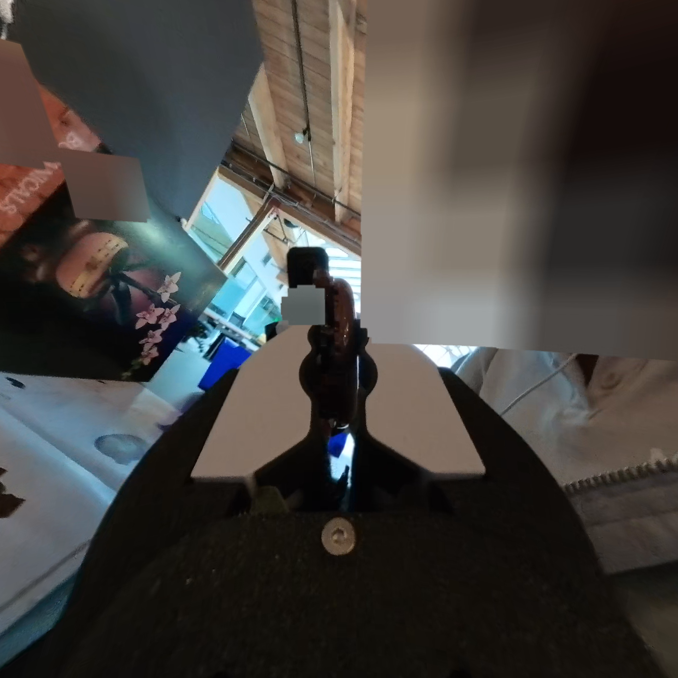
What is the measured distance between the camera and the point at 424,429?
0.073 meters

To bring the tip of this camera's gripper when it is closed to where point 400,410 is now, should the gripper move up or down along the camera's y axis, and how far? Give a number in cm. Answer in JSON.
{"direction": "down", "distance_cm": 2.9}

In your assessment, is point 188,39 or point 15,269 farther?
point 188,39

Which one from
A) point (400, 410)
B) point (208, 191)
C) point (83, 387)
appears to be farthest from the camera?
point (208, 191)

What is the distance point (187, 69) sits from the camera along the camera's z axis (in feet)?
1.230

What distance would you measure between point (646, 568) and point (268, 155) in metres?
4.944

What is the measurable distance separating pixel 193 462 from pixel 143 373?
377mm

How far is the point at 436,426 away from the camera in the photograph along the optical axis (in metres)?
0.074

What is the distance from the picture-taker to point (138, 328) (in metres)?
0.320

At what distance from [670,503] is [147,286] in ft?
1.363

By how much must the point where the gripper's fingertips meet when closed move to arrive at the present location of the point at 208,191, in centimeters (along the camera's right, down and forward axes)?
(-22.3, -24.2, 34.0)

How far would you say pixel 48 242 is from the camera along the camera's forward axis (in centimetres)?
20.4

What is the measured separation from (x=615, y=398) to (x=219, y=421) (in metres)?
0.243

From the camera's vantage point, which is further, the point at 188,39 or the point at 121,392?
the point at 188,39

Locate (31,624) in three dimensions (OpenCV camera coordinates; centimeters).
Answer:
(-11.6, 10.7, 10.7)

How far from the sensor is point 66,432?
0.211 metres

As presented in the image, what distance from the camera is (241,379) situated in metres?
0.091

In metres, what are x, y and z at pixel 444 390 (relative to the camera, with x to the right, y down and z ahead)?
(0.032, 0.015, 0.085)

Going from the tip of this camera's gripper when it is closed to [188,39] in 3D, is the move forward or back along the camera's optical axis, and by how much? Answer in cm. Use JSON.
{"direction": "forward", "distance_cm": 21.9}

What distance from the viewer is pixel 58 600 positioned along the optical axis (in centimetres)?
11.8

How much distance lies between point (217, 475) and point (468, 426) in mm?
62

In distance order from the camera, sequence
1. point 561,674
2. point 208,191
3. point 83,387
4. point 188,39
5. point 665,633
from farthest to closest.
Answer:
point 208,191 > point 188,39 > point 83,387 > point 665,633 > point 561,674

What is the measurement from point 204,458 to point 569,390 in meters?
0.260

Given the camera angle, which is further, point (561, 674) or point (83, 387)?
point (83, 387)

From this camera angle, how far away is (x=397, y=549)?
0.048 meters

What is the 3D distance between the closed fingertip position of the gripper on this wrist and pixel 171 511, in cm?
10.3

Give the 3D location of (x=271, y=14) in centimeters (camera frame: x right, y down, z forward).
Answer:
(-64.0, -308.7, 270.5)
